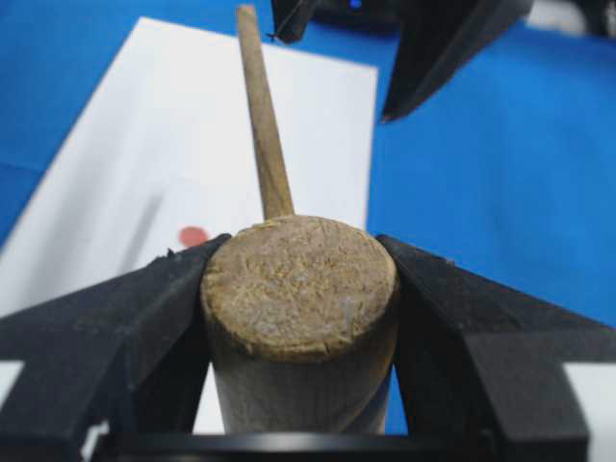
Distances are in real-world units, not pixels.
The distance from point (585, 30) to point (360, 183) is 428mm.
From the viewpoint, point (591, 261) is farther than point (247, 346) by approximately 355mm.
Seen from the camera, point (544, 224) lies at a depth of 486mm.
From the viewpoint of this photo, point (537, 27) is 705mm away.
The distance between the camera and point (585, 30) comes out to 723mm.
